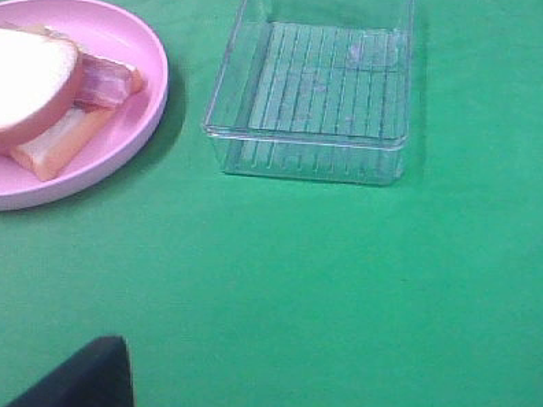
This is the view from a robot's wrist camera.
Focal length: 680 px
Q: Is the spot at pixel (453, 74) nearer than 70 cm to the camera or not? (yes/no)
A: Yes.
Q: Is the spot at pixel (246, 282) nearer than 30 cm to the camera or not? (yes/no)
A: No.
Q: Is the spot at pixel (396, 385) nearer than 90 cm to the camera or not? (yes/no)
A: Yes.
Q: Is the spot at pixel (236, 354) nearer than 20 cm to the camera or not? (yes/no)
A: No.
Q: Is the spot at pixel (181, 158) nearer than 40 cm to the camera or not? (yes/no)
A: No.
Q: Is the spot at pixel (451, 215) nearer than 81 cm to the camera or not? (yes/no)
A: Yes.
